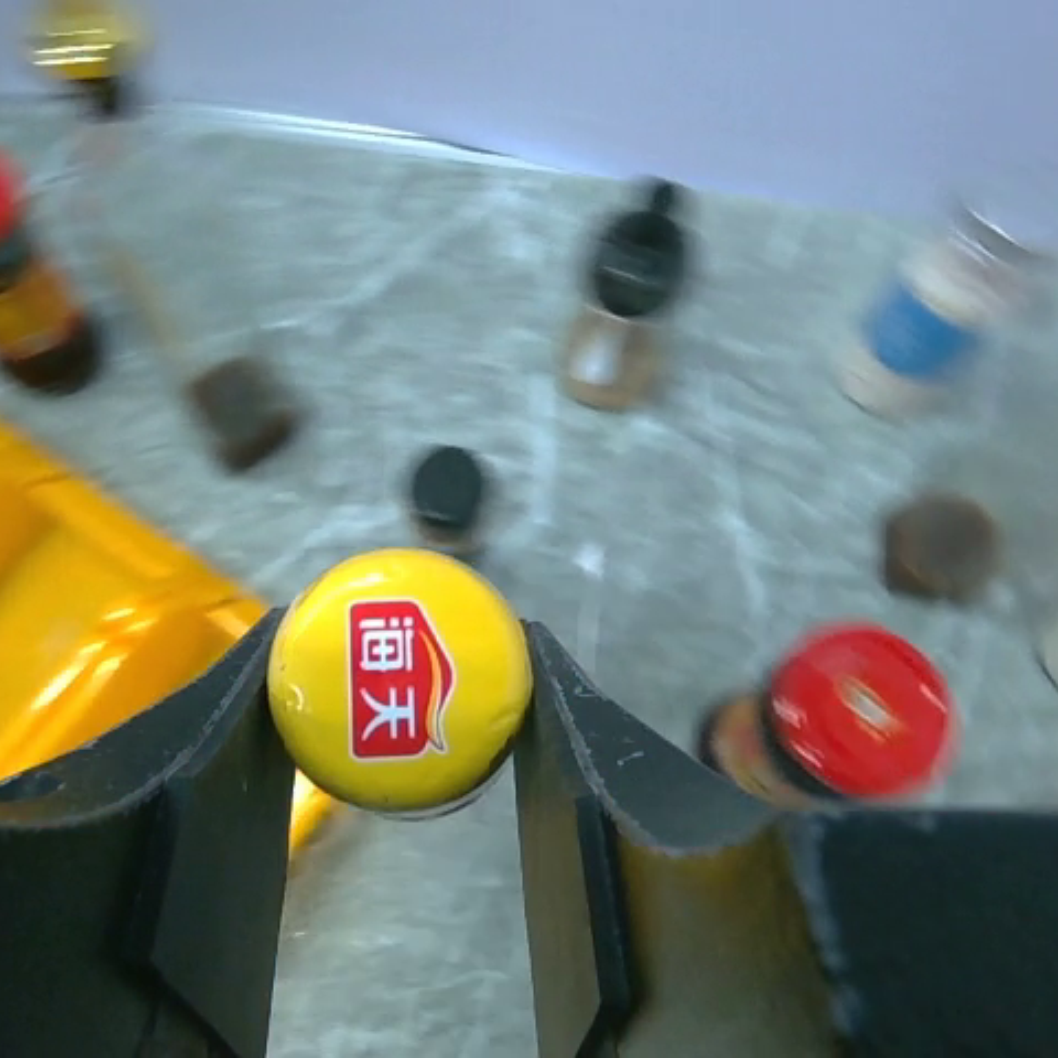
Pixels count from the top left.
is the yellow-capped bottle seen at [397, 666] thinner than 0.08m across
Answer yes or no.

yes

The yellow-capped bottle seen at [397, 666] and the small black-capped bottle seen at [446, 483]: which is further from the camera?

The small black-capped bottle is farther.

